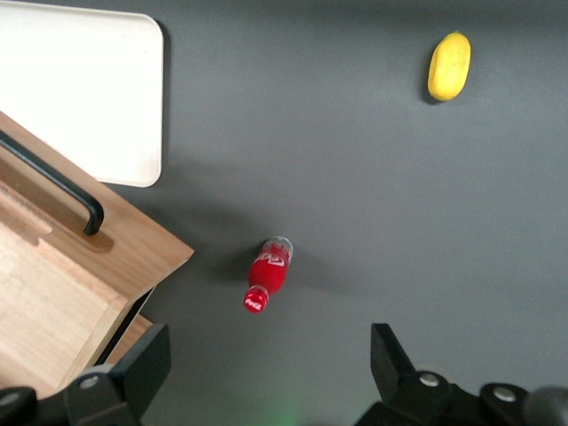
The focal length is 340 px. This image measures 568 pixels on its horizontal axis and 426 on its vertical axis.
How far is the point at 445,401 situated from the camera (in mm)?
90

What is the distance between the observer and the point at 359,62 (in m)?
0.51

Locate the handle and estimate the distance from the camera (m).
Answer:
[58, 178], 0.316 m

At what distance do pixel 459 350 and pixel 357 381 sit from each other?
0.20 m

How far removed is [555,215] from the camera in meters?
0.54

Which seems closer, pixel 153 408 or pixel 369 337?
pixel 369 337

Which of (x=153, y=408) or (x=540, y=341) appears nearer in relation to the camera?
(x=540, y=341)

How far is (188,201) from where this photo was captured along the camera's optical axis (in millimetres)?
595

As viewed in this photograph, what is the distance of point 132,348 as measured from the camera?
0.12 metres

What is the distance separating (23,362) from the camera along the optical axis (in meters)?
0.43

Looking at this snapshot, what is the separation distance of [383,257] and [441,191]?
143 millimetres

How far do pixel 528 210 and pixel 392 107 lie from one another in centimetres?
27.2

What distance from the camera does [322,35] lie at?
506 mm

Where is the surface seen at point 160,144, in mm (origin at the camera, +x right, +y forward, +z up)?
(-214, 571, 116)

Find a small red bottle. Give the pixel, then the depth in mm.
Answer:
(268,273), 468 mm

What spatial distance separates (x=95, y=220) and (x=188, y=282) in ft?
1.11

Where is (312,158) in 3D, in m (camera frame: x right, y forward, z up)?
(0.040, 0.553, 0.089)

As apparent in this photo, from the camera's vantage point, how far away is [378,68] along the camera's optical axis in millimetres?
509

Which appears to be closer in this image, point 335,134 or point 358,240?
point 335,134
